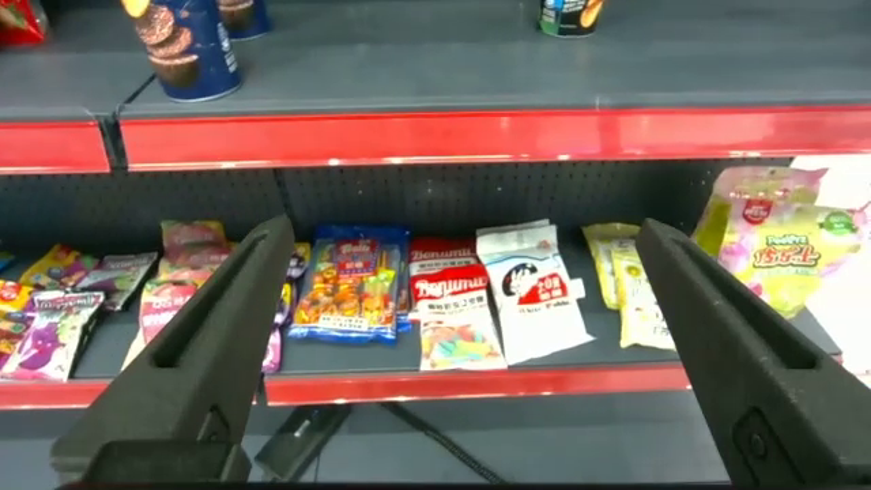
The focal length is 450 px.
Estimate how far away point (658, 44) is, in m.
0.44
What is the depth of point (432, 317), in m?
0.67
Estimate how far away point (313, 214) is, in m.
0.79
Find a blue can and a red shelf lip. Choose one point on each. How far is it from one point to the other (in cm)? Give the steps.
Blue can: pixel (247, 22), depth ≈ 45.8 cm
Red shelf lip: pixel (232, 142), depth ≈ 35.4 cm
Offset across the image ≈ 15.4 cm
Depth offset = 45.8 - 35.4 = 10.4 cm
Straight-line distance = sqrt(offset across the image^2 + depth offset^2) = sqrt(15.4^2 + 10.4^2) = 18.6 cm
